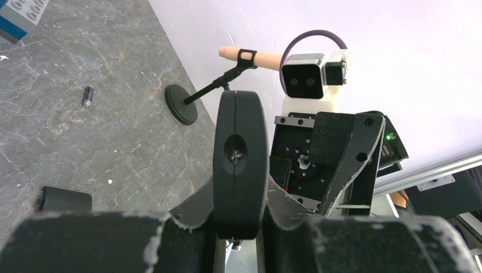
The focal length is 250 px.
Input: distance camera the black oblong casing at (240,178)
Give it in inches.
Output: 2.8 in
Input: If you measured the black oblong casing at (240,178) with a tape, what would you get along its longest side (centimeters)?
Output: 4.5 cm
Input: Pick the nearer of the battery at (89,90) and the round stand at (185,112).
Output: The battery
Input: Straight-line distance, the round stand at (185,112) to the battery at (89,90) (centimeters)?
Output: 26.0 cm
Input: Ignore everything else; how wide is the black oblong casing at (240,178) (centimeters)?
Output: 1.6 cm
